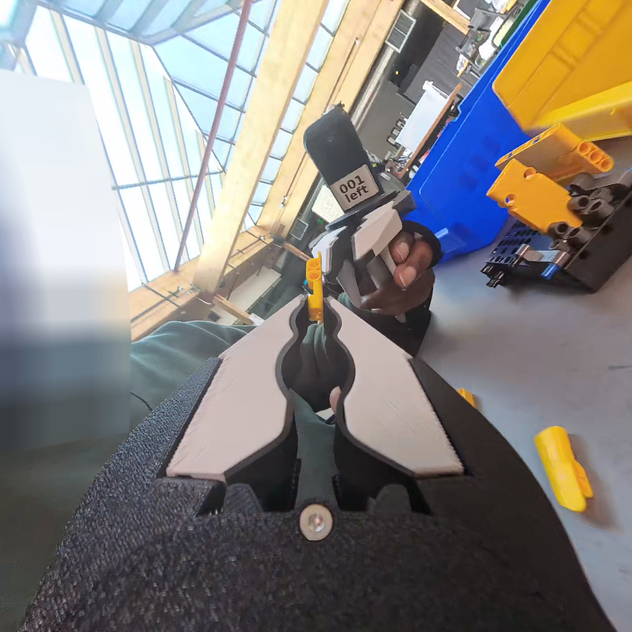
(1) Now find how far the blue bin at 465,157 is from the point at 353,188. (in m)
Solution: 0.135 m
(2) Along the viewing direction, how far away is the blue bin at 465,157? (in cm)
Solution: 32.7 cm
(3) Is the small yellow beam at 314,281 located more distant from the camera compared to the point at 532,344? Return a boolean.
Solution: false
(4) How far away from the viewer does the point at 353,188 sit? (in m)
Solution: 0.296 m
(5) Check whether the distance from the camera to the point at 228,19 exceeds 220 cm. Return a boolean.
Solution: true
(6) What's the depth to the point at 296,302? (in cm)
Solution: 12.4 cm
